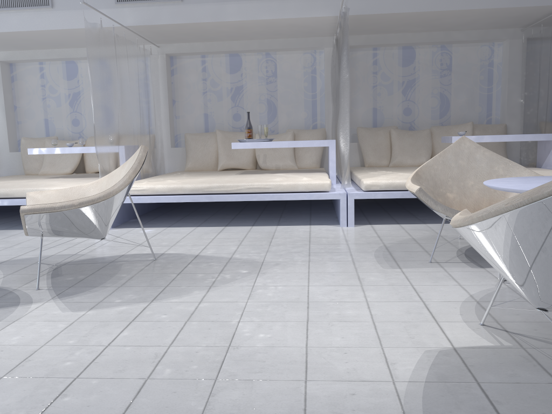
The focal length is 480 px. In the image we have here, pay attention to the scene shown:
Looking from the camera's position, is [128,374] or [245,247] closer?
[128,374]

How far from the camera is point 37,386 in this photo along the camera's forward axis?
1543 mm

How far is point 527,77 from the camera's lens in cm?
552

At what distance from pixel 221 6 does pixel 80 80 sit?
252 cm

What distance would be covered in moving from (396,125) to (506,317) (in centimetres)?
444

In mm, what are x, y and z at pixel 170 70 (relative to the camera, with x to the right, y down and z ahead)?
(-1379, -1772, 6224)

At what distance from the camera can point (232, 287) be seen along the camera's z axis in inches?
99.9

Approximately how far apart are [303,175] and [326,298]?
2.57 m

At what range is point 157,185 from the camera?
4261mm

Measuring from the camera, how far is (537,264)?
1.41 meters

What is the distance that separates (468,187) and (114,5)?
13.2ft

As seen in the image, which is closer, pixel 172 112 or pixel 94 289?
pixel 94 289

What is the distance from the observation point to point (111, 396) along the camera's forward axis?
57.9 inches

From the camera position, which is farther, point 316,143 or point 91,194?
point 316,143

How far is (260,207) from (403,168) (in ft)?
5.50

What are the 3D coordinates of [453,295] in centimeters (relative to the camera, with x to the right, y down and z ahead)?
(86, 43, 231)

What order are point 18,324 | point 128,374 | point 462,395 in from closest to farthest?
point 462,395 → point 128,374 → point 18,324

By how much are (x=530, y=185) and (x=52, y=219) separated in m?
2.36

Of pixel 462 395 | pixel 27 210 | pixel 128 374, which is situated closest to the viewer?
pixel 462 395

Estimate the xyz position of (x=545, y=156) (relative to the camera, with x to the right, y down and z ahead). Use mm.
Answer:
(2770, -519, 4918)

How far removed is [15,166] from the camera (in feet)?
21.0

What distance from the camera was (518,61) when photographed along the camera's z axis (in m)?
5.74

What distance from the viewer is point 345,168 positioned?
413 centimetres
